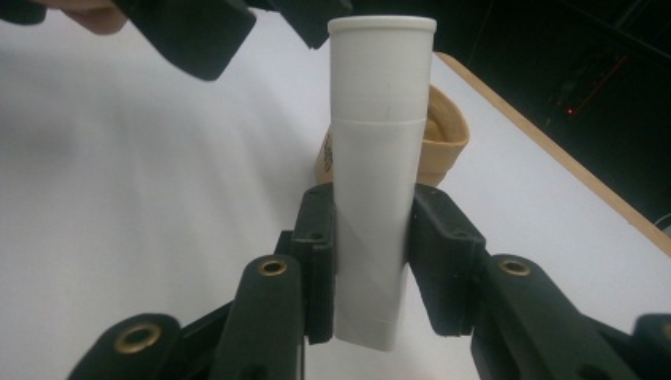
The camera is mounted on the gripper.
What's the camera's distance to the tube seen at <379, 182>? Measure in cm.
Around 8 cm.
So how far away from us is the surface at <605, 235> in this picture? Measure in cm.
I'd say 31 cm.
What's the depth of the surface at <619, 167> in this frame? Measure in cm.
It's about 159 cm away.
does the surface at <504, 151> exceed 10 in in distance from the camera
yes
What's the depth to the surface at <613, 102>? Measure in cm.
Somewhere near 168 cm.
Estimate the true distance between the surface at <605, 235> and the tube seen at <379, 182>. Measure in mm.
~331 mm
